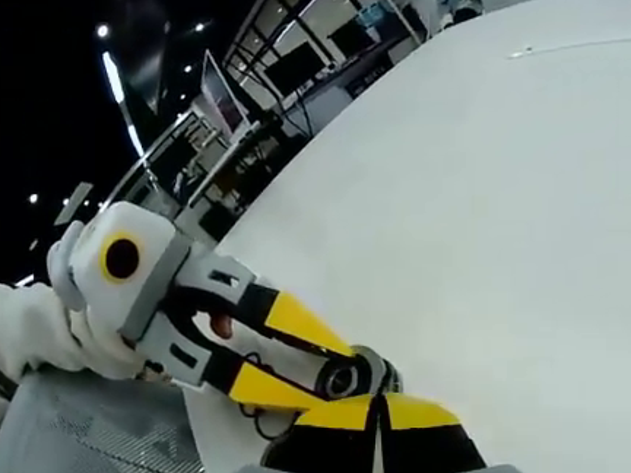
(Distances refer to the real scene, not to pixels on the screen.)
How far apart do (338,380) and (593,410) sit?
112 mm

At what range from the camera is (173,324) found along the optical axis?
0.170 meters

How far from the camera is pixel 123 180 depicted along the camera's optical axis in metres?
4.948

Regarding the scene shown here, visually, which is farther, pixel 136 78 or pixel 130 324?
pixel 136 78

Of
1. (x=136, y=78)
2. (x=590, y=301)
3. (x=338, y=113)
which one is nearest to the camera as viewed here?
(x=590, y=301)

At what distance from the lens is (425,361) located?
13.1 cm

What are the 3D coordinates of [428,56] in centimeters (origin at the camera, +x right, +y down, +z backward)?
(25.3, -44.0, -61.8)

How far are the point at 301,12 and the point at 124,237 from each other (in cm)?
442.9

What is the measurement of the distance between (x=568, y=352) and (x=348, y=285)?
0.153 m

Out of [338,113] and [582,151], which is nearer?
[582,151]

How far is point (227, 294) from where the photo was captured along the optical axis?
16.9cm

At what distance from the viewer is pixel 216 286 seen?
17.5 centimetres

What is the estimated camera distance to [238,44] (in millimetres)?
4351

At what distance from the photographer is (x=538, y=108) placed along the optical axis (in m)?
0.195

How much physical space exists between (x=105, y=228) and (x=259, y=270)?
0.728ft

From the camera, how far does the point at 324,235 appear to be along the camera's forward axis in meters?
0.299

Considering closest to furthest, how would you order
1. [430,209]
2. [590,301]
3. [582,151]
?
[590,301] < [582,151] < [430,209]

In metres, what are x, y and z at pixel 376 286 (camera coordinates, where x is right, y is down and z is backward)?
(0.039, 0.033, -0.195)

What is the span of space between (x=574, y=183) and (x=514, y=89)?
0.582 ft

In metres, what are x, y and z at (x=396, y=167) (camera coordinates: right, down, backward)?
(0.079, -0.069, -0.293)

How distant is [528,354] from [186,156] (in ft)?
12.709

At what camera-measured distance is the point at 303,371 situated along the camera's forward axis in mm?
186

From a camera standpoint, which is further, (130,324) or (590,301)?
(130,324)
